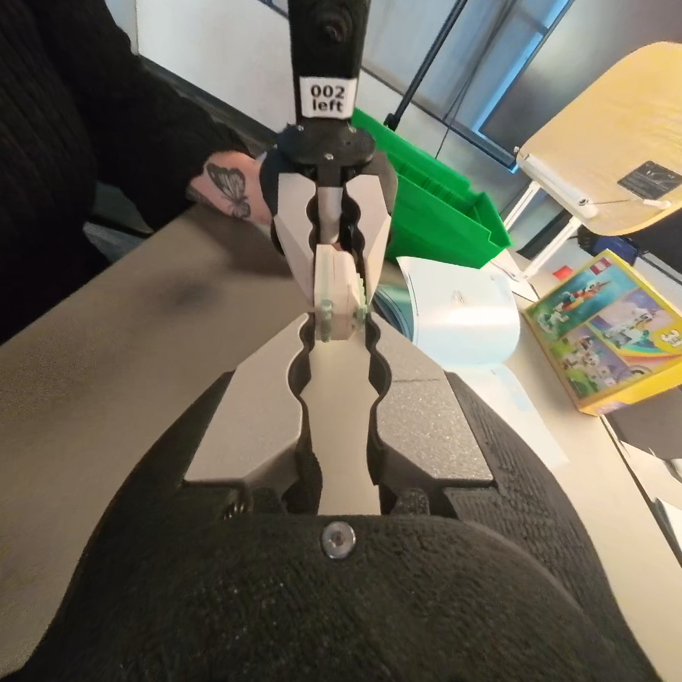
How much depth separates the open booklet near (461, 306) from the yellow lego box near (605, 332)?

About 70 mm further away.

Please tell me the depth of the assembly near (336, 287) as seen from the camera.

144 mm.

Please report the distance between the lens and the surface at (225, 117).

2419 mm.

In this picture, how far from the camera is the surface at (27, 127)?

181 mm from the camera.

How far does the surface at (485, 439) lie from the point of view of this shot?

72 mm from the camera.

I want to know how far the surface at (281, 405) is from the camera.

It's roughly 82 mm from the lens.

What distance is the surface at (280, 304) from the camera at?

The depth is 265 mm.

Camera distance of the surface at (432, 189)?

Roughly 508 mm.

